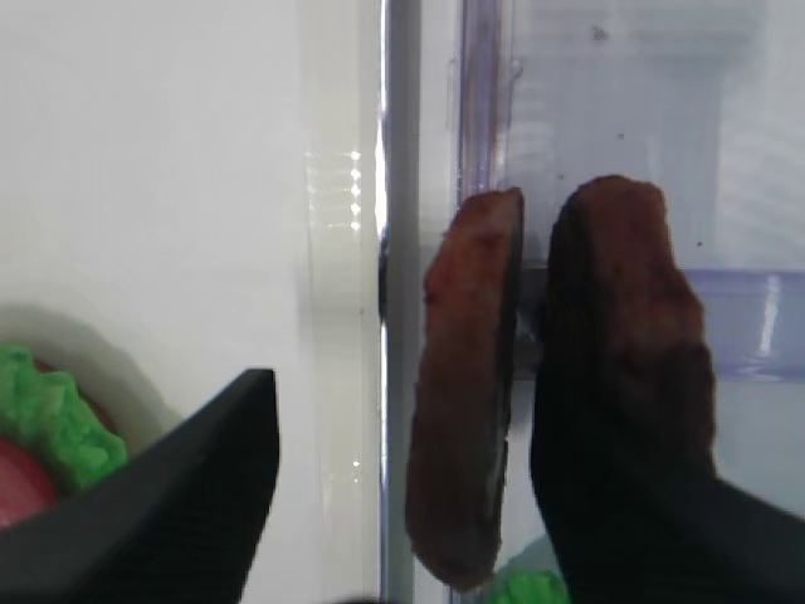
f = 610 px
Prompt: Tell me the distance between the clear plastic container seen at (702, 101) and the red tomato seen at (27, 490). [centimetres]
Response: 22.6

